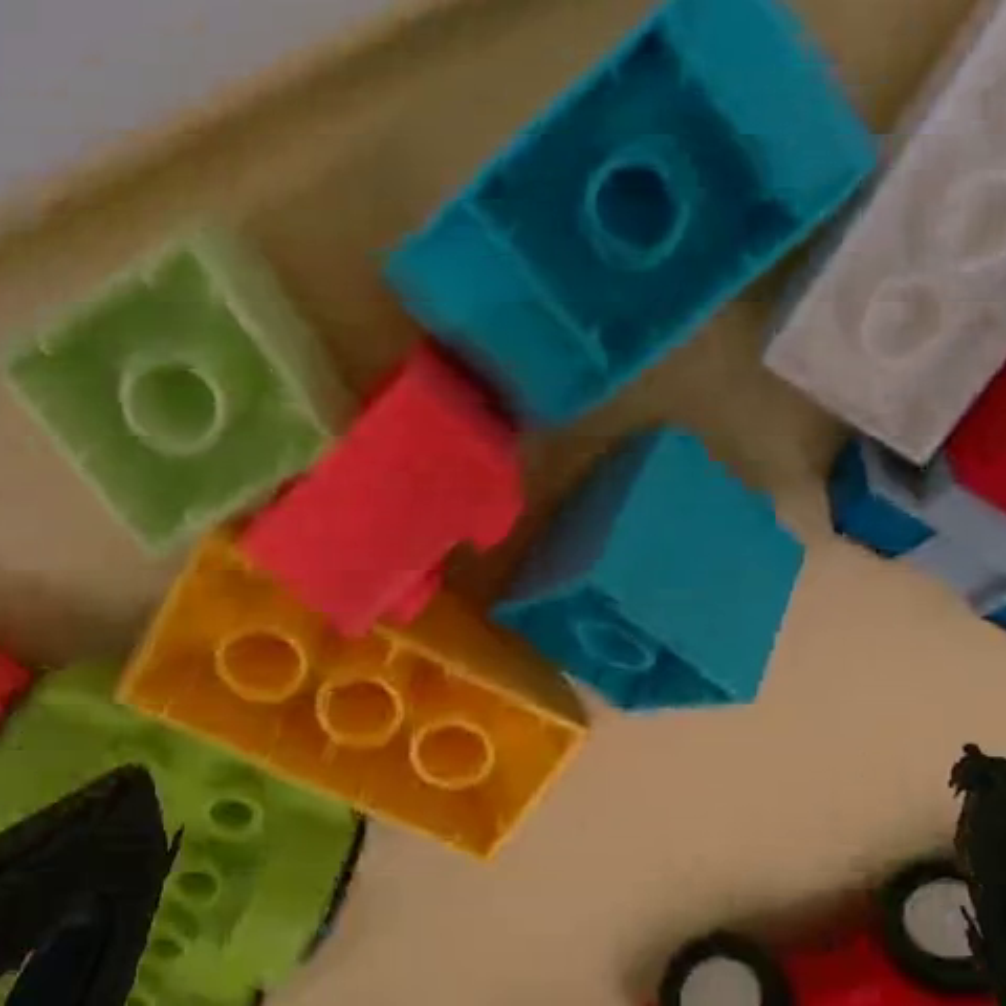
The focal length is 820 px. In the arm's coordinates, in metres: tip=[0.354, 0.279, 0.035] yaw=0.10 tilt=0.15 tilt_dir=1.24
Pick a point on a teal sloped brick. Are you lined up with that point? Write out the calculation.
Teal sloped brick: pixel (657, 571)
Where the gripper would land: (546, 653)
Error right in the picture ≈ 0.015 m
Error up in the picture ≈ 0.019 m
Picture right, in the arm's axes = (cos(yaw), sin(yaw)) = (cos(0.10), sin(0.10)) = (0.995, 0.100)
Picture up, in the arm's axes = (-sin(yaw), cos(yaw)) = (-0.100, 0.995)
Move = error right × picture right + error up × picture up = 0.015 × (0.995, 0.100) + 0.019 × (-0.100, 0.995) = (0.013, 0.020) m
Goal = tip + move = (0.354, 0.279) + (0.013, 0.020) = (0.367, 0.299) m
Distance to move = √(0.013² + 0.020²) = 0.024 m
Lined up (within 0.02 m)? 0.024 ≥ 0.02, so no
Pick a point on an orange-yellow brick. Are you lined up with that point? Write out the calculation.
Orange-yellow brick: pixel (361, 717)
Where the gripper would land: (546, 653)
Error right in the picture ≈ -0.029 m
Error up in the picture ≈ -0.008 m
Picture right, in the arm's axes = (cos(yaw), sin(yaw)) = (cos(0.10), sin(0.10)) = (0.995, 0.100)
Picture up, in the arm's axes = (-sin(yaw), cos(yaw)) = (-0.100, 0.995)
Move = error right × picture right + error up × picture up = -0.029 × (0.995, 0.100) + (-0.008) × (-0.100, 0.995) = (-0.028, -0.011) m
Goal = tip + move = (0.354, 0.279) + (-0.028, -0.011) = (0.326, 0.268) m
Distance to move = √((-0.028)² + (-0.011)²) = 0.030 m
Lined up (within 0.02 m)? 0.030 ≥ 0.02, so no
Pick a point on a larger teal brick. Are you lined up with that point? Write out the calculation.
Larger teal brick: pixel (631, 204)
Where the gripper would land: (546, 653)
Error right in the picture ≈ 0.011 m
Error up in the picture ≈ 0.066 m
Picture right, in the arm's axes = (cos(yaw), sin(yaw)) = (cos(0.10), sin(0.10)) = (0.995, 0.100)
Picture up, in the arm's axes = (-sin(yaw), cos(yaw)) = (-0.100, 0.995)
Move = error right × picture right + error up × picture up = 0.011 × (0.995, 0.100) + 0.066 × (-0.100, 0.995) = (0.004, 0.067) m
Goal = tip + move = (0.354, 0.279) + (0.004, 0.067) = (0.358, 0.346) m
Distance to move = √(0.004² + 0.067²) = 0.067 m
Lined up (within 0.02 m)? 0.067 ≥ 0.02, so no
